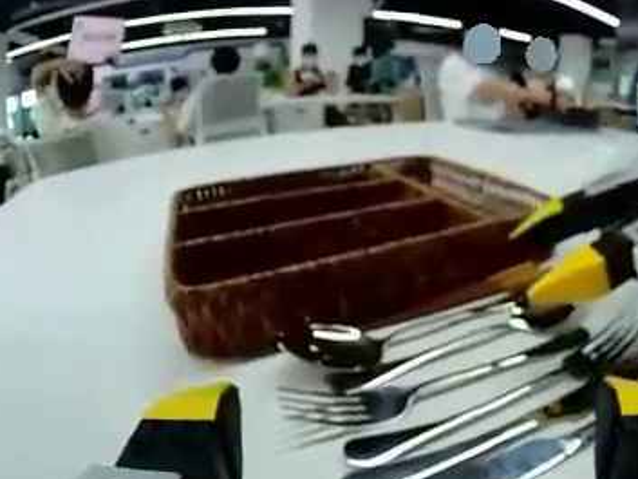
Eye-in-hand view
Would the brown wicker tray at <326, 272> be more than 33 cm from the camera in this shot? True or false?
False.

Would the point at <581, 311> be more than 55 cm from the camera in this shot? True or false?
False.

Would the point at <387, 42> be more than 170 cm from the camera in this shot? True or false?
True.

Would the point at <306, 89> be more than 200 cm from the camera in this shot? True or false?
True.

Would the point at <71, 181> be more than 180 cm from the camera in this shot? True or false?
False.

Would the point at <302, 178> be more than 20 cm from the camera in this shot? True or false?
True.

